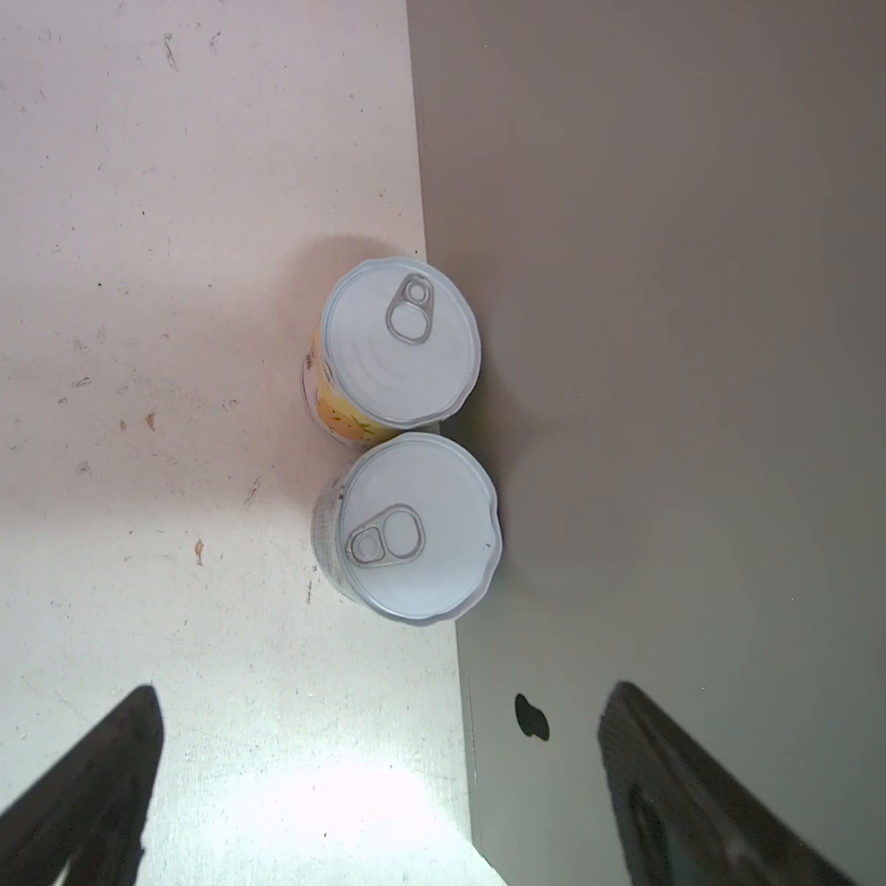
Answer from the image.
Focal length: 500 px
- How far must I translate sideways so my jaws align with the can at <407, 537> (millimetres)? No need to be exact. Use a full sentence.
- Measured left/right from the fingertips, the can at <407, 537> sits 14 mm to the right.
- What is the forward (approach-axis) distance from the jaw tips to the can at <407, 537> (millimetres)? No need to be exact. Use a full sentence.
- Ignoring sideways offset, the can at <407, 537> is ahead of the fingertips along the gripper's pointing direction by 104 mm.
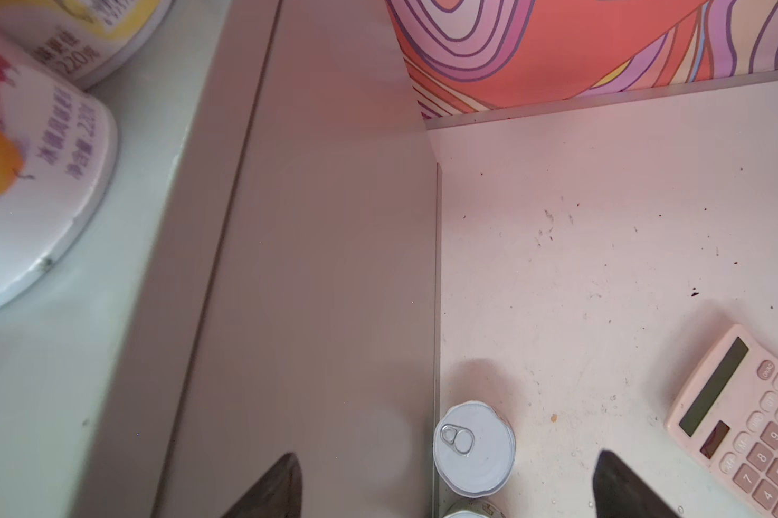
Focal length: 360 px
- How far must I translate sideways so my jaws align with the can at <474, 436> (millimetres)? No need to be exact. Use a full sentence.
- Measured left/right from the fingertips, the can at <474, 436> sits 33 mm to the right.
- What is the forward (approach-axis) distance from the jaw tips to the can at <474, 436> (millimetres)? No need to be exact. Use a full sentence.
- Ignoring sideways offset, the can at <474, 436> is ahead of the fingertips along the gripper's pointing direction by 166 mm.
